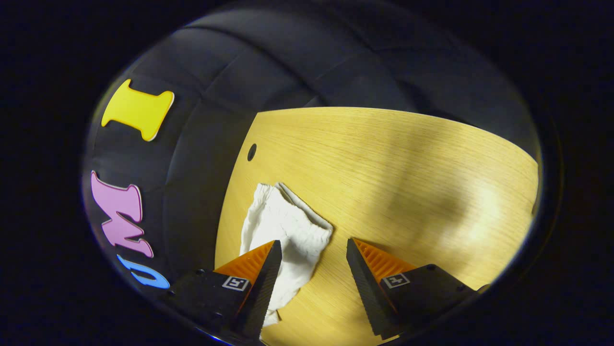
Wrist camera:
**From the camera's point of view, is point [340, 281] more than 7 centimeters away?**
Yes

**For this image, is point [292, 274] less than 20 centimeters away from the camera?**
Yes

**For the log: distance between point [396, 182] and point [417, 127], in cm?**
5.9 centimeters

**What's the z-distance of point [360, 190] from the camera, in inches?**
5.3 inches

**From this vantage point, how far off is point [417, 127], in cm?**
10.2 centimeters

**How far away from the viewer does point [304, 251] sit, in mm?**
149 millimeters

